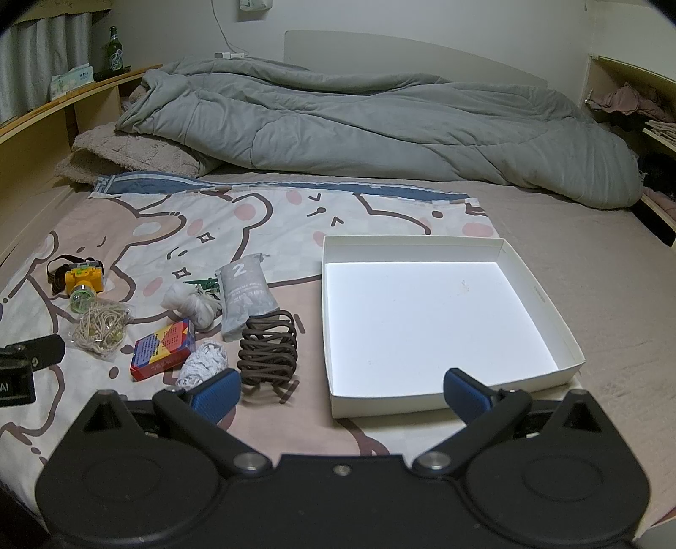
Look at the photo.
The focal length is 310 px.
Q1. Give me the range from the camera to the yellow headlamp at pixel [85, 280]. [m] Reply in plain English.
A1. In this image, the depth of the yellow headlamp at pixel [85, 280] is roughly 0.391 m.

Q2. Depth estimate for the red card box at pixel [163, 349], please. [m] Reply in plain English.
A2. Seen from the camera, the red card box at pixel [163, 349] lies at a depth of 0.326 m.

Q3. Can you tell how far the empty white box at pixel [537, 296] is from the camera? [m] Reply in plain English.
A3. The range from the camera to the empty white box at pixel [537, 296] is 0.413 m.

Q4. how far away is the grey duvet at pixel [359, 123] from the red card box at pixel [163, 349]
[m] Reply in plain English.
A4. As the crow flies, the red card box at pixel [163, 349] to the grey duvet at pixel [359, 123] is 0.736 m.

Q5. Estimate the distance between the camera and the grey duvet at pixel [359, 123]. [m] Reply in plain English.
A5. The camera's distance to the grey duvet at pixel [359, 123] comes out to 0.768 m.

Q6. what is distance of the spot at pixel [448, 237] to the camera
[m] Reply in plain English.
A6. In camera coordinates, the spot at pixel [448, 237] has a depth of 0.493 m.

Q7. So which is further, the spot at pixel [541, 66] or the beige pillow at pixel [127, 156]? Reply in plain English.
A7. Of the spot at pixel [541, 66] and the beige pillow at pixel [127, 156], the more remote from the camera is the spot at pixel [541, 66].

